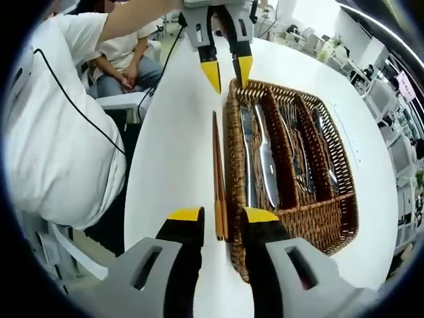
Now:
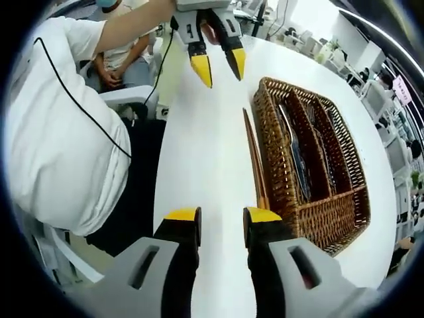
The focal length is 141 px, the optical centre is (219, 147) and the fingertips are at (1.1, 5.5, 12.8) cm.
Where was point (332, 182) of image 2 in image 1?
[312, 188]
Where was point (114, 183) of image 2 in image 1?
[114, 184]
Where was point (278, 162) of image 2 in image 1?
[236, 166]
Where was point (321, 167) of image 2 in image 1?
[290, 172]
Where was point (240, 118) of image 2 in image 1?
[209, 122]
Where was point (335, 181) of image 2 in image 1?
[315, 187]
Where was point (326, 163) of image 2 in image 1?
[304, 168]
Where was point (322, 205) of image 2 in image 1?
[294, 214]
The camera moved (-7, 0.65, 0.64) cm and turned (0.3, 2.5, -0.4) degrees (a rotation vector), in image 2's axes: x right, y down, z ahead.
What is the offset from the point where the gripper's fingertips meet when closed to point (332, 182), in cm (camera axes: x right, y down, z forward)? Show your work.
Match in image 1: (312, 188)
Lens distortion: too large to triangulate
Estimated depth ≈ 21.3 cm
Right of the camera ≈ 23.3 cm
Down from the camera ≈ 7.2 cm
From the fingertips = (right, down, depth) - fingertips = (23.3, 7.2, 21.3) - (1.1, 5.5, 12.8) = (22.2, 1.7, 8.5) cm
Is that point where the fingertips would close? no
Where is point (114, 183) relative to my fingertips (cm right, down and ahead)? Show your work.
Match in image 1: (114, 184)
Lens distortion: too large to triangulate
Estimated depth ≈ 21.5 cm
Right of the camera ≈ -20.7 cm
Down from the camera ≈ 7.1 cm
From the fingertips = (right, down, depth) - fingertips = (-20.7, 7.1, 21.5) - (1.1, 5.5, 12.8) = (-21.8, 1.6, 8.7) cm
Is that point where the fingertips would close? no
